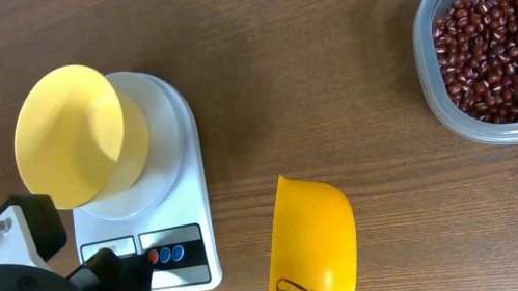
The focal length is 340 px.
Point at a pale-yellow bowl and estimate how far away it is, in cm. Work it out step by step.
Location: (77, 133)
Edge pixels: (25, 100), (131, 186)
Apparent size = sqrt((131 - 25)**2 + (186 - 100)**2) = 136 px
True size ~ 12.0 cm
Depth = focal length * true size / apparent size = 340 * 12.0 / 136 = 30.0 cm
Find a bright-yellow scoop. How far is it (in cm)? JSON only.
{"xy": [316, 249], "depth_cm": 11.6}
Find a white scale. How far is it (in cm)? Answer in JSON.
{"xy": [191, 177], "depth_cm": 30.8}
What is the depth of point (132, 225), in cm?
32.4
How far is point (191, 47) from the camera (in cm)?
34.6
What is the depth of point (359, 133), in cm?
28.8
